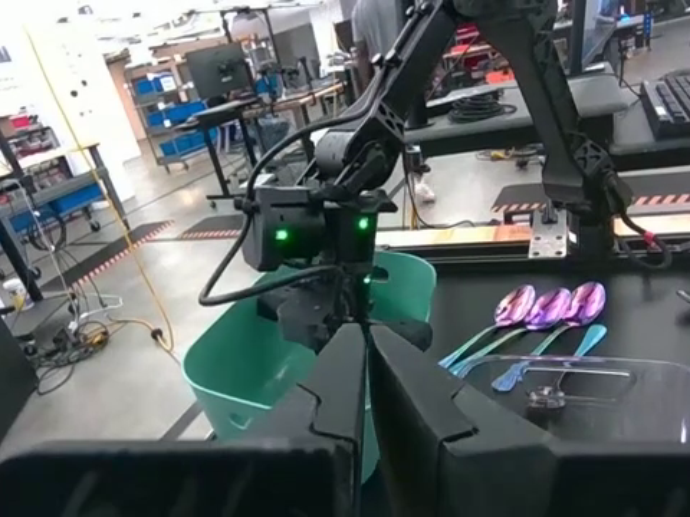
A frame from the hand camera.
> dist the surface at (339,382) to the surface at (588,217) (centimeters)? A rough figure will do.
67 cm
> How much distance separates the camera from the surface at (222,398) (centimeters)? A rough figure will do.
37 cm
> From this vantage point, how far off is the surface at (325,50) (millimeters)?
5494 mm
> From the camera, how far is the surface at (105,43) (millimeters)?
5031 mm
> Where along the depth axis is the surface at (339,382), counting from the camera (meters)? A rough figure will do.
0.07 m
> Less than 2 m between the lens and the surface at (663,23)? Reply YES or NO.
NO
